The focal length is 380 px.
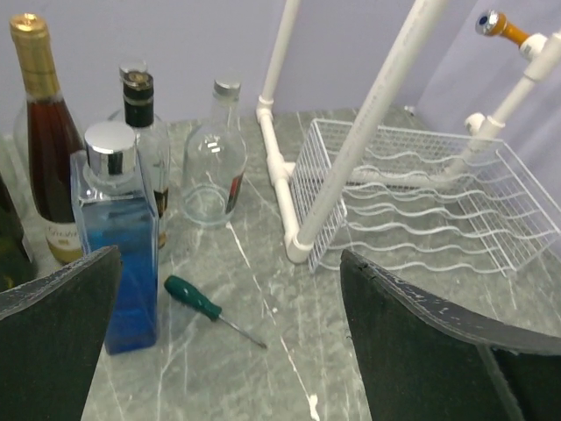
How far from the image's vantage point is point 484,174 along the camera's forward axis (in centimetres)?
91.4

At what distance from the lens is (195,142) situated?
0.519 metres

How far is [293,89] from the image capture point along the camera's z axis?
0.850m

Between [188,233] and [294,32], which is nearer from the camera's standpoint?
[188,233]

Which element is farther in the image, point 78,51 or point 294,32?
point 294,32

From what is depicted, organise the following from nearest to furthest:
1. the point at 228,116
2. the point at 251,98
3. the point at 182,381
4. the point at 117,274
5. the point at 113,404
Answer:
the point at 117,274, the point at 113,404, the point at 182,381, the point at 228,116, the point at 251,98

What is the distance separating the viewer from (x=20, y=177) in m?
0.576

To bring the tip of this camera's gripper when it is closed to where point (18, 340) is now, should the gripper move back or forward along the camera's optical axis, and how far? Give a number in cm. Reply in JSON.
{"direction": "back", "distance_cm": 7.1}

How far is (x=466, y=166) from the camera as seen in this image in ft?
2.526

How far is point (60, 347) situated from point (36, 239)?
505mm

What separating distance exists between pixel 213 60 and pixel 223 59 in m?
0.021

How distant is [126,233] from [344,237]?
45.2 cm

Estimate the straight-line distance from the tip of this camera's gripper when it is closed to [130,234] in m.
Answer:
0.163

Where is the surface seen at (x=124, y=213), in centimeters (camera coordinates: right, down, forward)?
(-11.5, 0.2, 26.9)

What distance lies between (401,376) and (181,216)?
55.0 centimetres

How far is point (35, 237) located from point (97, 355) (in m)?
0.488

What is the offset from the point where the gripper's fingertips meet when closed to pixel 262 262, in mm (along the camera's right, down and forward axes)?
(-9, 63, 441)

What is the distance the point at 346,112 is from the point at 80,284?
2.990 feet

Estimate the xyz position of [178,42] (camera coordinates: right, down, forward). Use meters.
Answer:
(-0.182, -0.297, 0.655)

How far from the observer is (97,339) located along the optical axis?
0.393ft

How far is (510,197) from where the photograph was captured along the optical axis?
869 millimetres

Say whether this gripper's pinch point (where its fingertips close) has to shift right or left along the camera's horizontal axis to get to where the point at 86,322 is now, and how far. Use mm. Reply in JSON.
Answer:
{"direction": "left", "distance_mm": 41}

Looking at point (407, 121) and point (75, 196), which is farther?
point (407, 121)

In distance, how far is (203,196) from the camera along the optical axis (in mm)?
556

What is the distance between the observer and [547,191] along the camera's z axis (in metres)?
0.820

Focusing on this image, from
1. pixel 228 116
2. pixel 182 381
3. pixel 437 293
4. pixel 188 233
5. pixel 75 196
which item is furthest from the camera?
pixel 437 293

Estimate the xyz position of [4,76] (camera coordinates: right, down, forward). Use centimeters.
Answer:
(-44.5, -21.6, 56.8)
